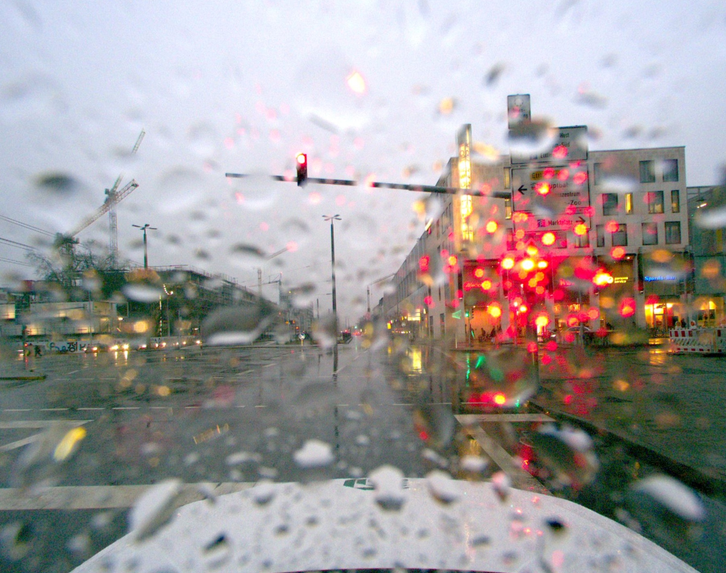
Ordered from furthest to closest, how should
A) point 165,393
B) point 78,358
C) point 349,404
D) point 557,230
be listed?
point 78,358 → point 557,230 → point 165,393 → point 349,404

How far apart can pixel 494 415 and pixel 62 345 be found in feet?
256

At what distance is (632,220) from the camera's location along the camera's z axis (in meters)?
9.99

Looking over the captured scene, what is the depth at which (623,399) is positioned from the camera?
7.25m

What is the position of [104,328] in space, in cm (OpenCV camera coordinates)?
(-4506, 734, 6963)

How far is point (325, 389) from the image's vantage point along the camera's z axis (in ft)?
31.8

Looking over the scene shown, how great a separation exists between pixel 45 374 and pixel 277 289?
26.3 meters

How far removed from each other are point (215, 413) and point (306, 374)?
32.7 meters

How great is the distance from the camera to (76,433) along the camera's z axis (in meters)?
6.12

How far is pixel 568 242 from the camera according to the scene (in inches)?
1770

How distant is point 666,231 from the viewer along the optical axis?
4447 cm

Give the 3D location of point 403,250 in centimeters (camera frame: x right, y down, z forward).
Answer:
(581, -490, 5678)

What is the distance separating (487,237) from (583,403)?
5243 millimetres

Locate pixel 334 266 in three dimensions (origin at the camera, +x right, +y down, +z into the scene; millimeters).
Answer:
(-3220, -2220, 46663)

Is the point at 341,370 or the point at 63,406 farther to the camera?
the point at 341,370

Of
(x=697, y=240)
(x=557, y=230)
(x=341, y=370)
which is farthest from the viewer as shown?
(x=697, y=240)

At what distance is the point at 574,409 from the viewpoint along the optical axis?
662cm

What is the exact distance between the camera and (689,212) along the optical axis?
9537mm

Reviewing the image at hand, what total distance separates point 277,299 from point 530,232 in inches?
1244

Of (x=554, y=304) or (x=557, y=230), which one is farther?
(x=554, y=304)

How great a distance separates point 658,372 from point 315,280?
3228 cm

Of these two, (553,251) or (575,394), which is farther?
(553,251)

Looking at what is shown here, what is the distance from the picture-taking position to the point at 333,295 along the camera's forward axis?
151 feet
